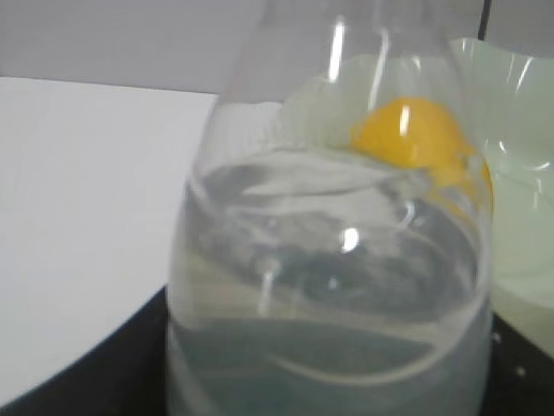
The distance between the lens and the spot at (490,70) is 30.1 cm.
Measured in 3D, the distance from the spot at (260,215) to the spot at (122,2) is 20.9 cm.
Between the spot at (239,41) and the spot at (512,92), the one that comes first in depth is the spot at (512,92).
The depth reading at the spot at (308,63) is 37.1 cm.
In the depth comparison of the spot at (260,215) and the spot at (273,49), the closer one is the spot at (260,215).
